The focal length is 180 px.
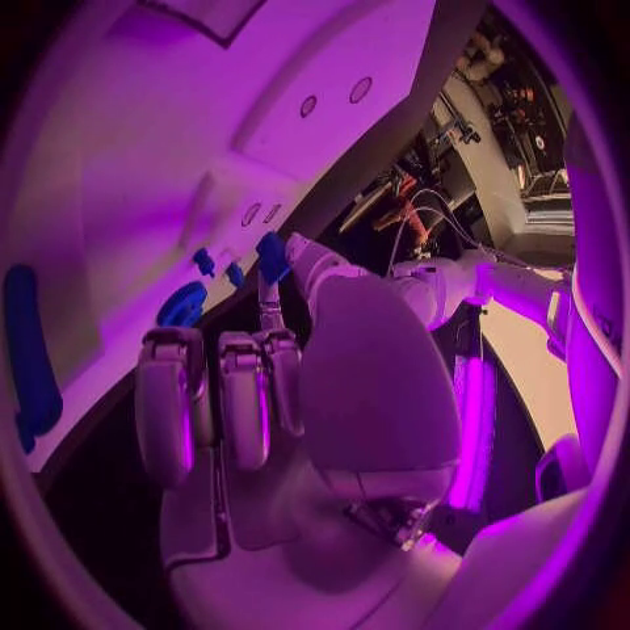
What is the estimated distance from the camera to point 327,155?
149 millimetres

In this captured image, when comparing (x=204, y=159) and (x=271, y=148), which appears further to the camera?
(x=271, y=148)

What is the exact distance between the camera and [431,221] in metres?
1.096

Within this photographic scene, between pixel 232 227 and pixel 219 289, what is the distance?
12.6 cm

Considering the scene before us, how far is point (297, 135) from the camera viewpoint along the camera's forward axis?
0.095 metres

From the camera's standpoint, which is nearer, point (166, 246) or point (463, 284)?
point (166, 246)

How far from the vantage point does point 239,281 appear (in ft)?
0.701

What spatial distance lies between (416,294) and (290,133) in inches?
9.45

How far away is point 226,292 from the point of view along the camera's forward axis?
11.09 inches

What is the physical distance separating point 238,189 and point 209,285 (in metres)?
0.126

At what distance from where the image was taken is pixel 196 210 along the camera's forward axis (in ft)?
0.286

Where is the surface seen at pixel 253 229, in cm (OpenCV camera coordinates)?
(-5.9, -7.3, 17.6)

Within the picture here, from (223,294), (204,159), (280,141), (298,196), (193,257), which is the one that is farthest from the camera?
(223,294)

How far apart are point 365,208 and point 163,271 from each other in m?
1.562

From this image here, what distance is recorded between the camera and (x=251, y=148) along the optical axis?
0.080m

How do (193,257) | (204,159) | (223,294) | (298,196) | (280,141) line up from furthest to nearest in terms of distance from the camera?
(223,294)
(298,196)
(193,257)
(280,141)
(204,159)

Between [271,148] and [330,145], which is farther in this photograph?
[330,145]

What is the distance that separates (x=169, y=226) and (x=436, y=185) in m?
0.653

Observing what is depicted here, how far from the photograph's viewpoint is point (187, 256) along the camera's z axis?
114mm

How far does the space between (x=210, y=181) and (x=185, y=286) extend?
98 mm

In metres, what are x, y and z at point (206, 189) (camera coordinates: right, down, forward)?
(-0.059, -0.057, 0.082)

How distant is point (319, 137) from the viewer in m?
0.112

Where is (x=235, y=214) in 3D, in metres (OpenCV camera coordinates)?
(-0.058, -0.063, 0.125)
